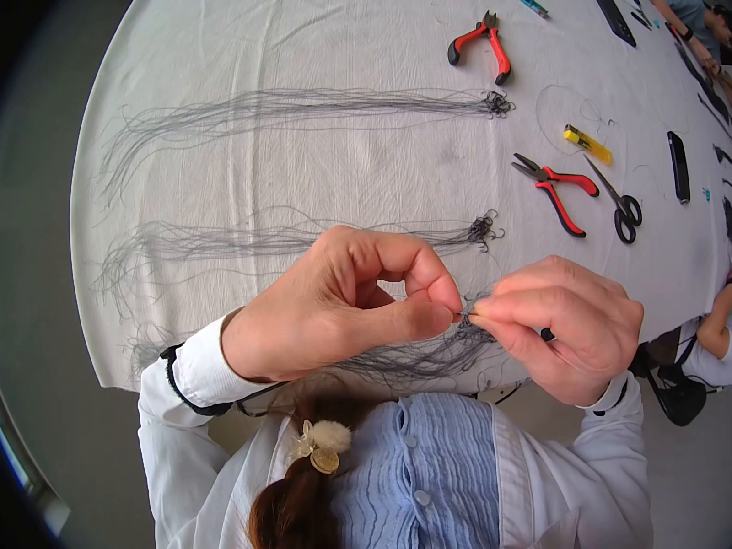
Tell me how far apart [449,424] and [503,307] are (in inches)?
5.42

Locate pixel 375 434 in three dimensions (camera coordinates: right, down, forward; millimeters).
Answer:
(5, 128, 200)

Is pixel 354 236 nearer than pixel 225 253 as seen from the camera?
Yes

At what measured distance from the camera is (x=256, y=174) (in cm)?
23.4

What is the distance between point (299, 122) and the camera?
0.229 meters

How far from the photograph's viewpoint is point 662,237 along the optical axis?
10.34 inches

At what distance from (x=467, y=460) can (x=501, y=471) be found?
0.090 feet

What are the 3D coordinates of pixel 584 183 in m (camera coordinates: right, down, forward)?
(0.240, -0.105, 0.232)

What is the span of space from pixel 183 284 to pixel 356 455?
230 millimetres

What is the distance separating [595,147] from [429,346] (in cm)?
31.4

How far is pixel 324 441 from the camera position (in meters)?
0.168

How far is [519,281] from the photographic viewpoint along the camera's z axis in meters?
0.115

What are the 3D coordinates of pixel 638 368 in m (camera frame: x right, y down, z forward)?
(1.016, 0.362, 0.636)

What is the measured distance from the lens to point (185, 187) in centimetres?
23.3

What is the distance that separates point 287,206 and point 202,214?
3.55 inches

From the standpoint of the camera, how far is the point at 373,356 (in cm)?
26.2

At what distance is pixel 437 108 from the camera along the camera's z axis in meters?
0.229

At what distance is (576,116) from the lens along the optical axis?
0.756 feet

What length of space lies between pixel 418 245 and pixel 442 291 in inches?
0.98
